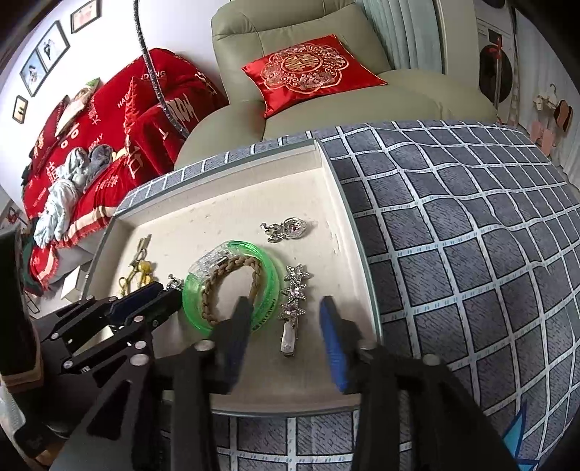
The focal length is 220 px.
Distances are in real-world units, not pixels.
Q1. Work out how far pixel (330, 137) is from pixel (393, 143).
A1. Roughly 0.078 m.

Q2. Depth of pixel (136, 129) from the viewer?
A2. Roughly 0.557 m.

Q3. Which one is farther, camera-wise: pixel (330, 137) or pixel (326, 159)?
A3. Pixel (330, 137).

